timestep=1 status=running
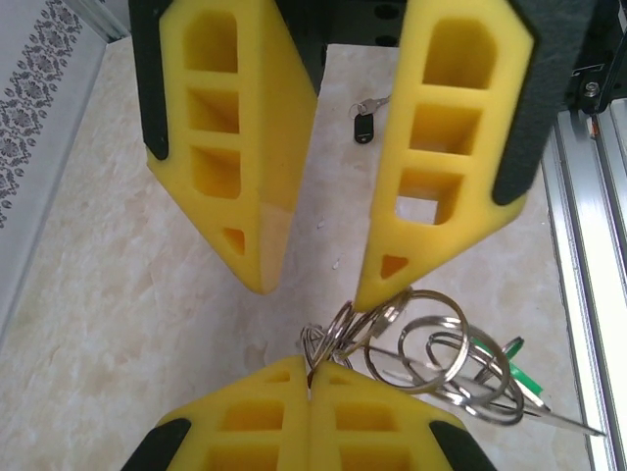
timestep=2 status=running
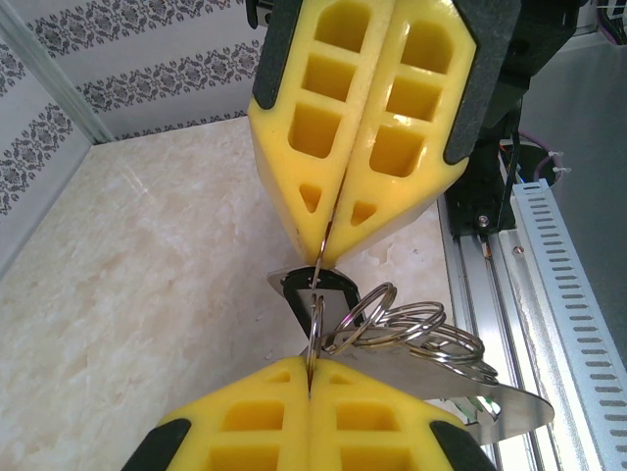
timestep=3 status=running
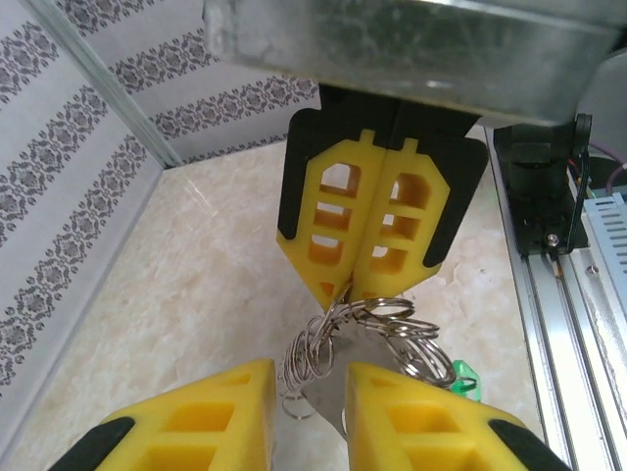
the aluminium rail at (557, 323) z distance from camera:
39.2 cm.
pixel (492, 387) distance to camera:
37.8 cm.
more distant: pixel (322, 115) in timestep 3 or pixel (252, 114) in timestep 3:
Pixel (252, 114) in timestep 3.
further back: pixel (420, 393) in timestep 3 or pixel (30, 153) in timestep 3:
Pixel (30, 153) in timestep 3.
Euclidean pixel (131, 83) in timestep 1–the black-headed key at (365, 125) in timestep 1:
47.2 cm.
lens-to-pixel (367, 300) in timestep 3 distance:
12.4 cm.
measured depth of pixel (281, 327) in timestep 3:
52.0 cm.
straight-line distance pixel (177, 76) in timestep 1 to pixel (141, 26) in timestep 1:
1.1 cm.
